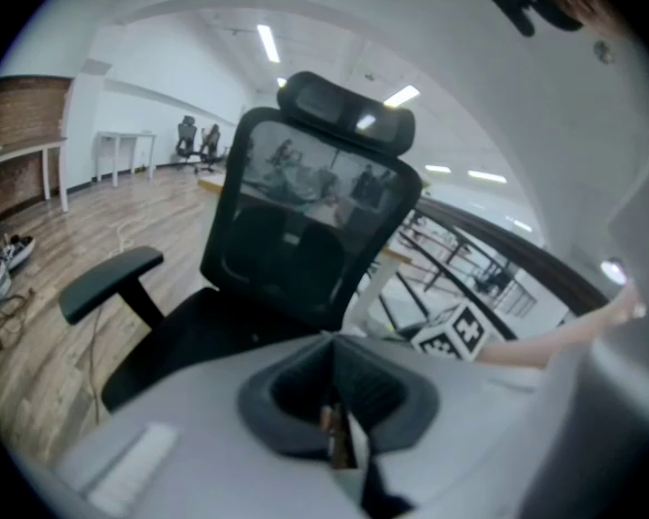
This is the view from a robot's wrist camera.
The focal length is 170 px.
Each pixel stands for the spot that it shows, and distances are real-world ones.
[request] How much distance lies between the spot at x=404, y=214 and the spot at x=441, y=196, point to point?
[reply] Straight line: 621.3 centimetres.
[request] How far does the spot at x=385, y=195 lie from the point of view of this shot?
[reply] It's about 39.1 centimetres away.
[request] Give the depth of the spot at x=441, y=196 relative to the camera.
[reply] About 481.6 centimetres from the camera.
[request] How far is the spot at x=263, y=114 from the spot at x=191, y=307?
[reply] It's about 56.6 centimetres.
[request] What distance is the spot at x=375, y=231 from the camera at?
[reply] The camera is 41.1 centimetres from the spot at x=375, y=231.
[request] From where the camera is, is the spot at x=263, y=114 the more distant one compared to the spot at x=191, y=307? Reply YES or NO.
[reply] NO
